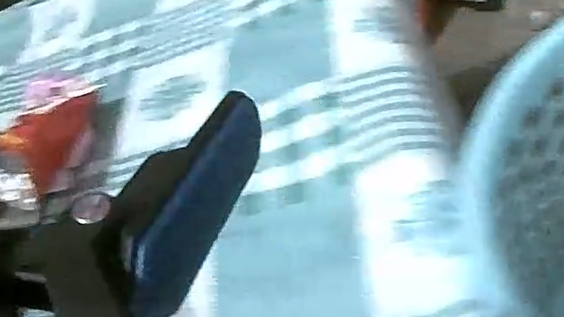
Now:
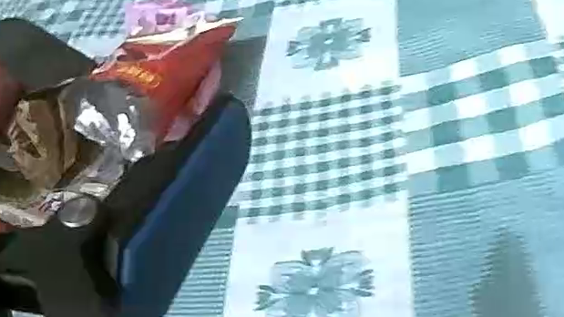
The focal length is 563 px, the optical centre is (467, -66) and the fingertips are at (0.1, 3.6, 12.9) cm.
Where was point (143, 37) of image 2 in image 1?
[34, 109]
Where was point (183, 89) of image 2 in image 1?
[56, 149]
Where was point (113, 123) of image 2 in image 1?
[12, 182]
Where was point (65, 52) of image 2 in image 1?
out of view
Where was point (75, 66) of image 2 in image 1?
out of view
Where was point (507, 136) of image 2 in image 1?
[293, 166]
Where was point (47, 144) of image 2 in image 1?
out of view
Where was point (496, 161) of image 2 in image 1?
[282, 189]
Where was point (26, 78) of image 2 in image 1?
out of view
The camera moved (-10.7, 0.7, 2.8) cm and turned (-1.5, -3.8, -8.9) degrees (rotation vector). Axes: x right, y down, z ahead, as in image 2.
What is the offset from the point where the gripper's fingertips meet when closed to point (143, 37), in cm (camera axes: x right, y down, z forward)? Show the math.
Same point in image 1: (34, 109)
Lens distortion: too large to triangulate
Depth ≈ 29.7 cm
Right of the camera ≈ -19.8 cm
Down from the camera ≈ 6.3 cm
From the fingertips = (right, down, depth) - fingertips = (-19.8, 6.3, 29.7) - (0.1, 3.6, 12.9) = (-19.9, 2.7, 16.8) cm
Would the fingertips close on that exact spot? no
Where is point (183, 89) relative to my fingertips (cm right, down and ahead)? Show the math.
Same point in image 1: (56, 149)
Lens distortion: too large to triangulate
Depth ≈ 23.9 cm
Right of the camera ≈ -13.7 cm
Down from the camera ≈ 7.5 cm
From the fingertips = (right, down, depth) - fingertips = (-13.7, 7.5, 23.9) - (0.1, 3.6, 12.9) = (-13.8, 3.9, 11.0) cm
Would the fingertips close on that exact spot? no
